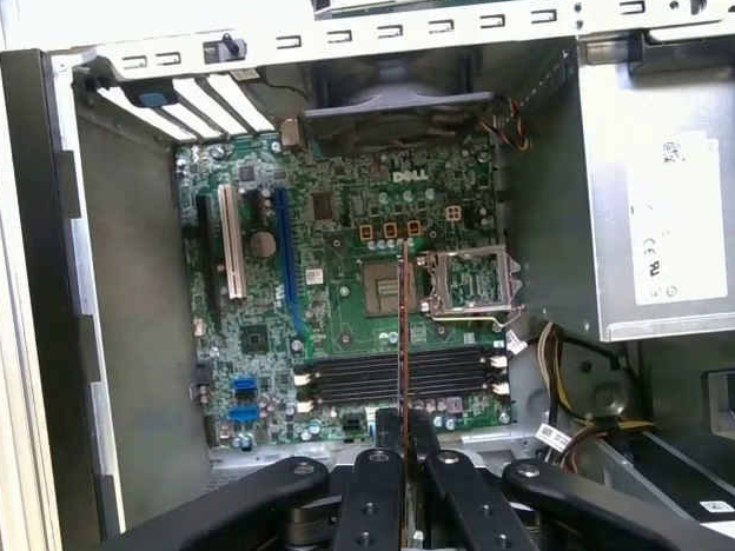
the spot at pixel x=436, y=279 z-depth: 35.5 cm
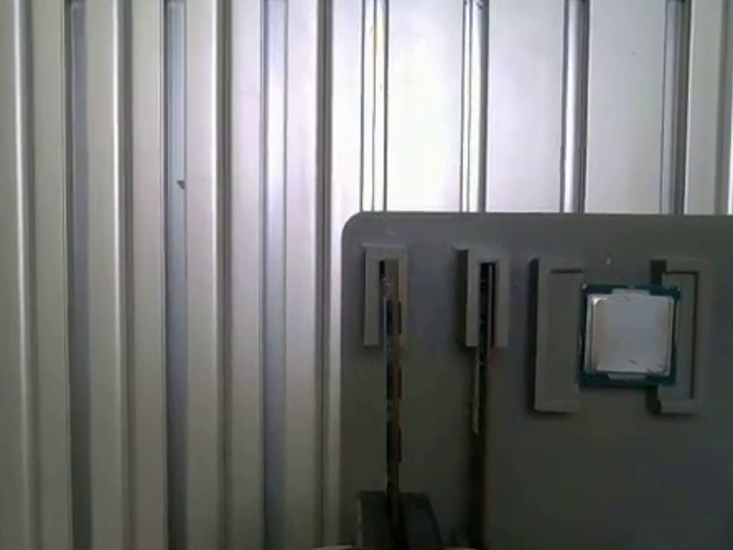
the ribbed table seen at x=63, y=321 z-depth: 25.8 cm
